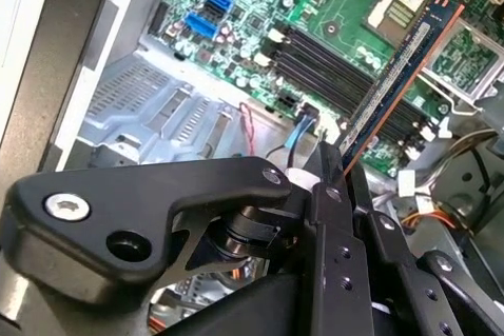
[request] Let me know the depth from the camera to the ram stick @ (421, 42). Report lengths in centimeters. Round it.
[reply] 13 cm.
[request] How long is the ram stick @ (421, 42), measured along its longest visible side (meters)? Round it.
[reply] 0.06 m.
